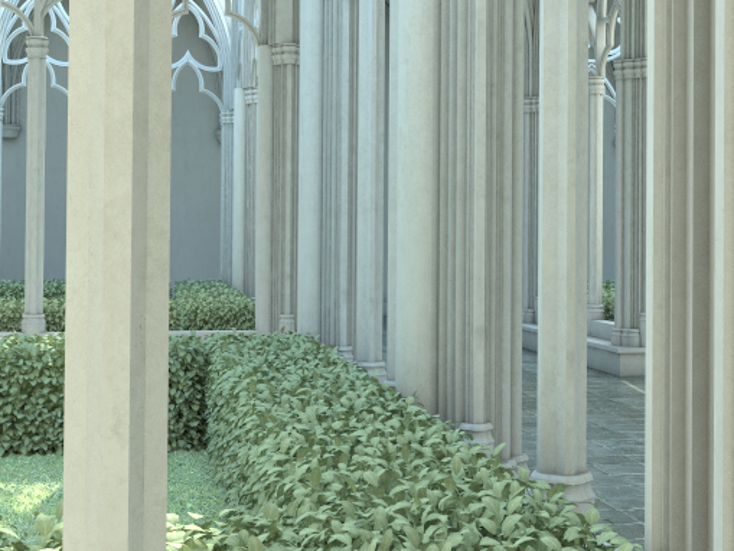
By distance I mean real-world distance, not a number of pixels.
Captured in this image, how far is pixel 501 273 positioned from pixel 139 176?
4.16 m

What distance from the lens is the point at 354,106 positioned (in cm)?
1096

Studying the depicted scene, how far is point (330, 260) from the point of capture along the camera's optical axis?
11.0 metres

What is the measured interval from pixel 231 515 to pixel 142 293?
4.99 meters

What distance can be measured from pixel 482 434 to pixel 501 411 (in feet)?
0.88

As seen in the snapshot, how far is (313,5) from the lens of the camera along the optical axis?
11011 millimetres

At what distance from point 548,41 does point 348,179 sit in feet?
19.7

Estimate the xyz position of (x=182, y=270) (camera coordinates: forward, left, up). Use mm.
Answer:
(28092, 3999, 121)

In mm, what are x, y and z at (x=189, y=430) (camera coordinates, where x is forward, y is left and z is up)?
(10087, 1371, -1199)

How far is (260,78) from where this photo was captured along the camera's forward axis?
1561cm

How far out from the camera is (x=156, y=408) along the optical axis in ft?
8.59

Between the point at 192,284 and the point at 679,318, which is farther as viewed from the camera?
the point at 192,284

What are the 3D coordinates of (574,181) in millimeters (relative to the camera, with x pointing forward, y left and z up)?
(4955, -812, 369)

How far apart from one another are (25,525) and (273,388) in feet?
5.85

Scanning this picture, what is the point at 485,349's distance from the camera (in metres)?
6.40

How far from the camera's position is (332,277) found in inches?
432

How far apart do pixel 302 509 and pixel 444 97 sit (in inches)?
121

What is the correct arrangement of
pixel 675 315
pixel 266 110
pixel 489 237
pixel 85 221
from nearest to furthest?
pixel 85 221, pixel 675 315, pixel 489 237, pixel 266 110

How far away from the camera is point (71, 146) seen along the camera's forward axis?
8.47ft

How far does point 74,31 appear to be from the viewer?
2576 millimetres

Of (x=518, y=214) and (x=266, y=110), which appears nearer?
(x=518, y=214)

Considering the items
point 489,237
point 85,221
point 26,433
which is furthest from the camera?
point 26,433

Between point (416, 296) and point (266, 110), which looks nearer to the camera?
point (416, 296)
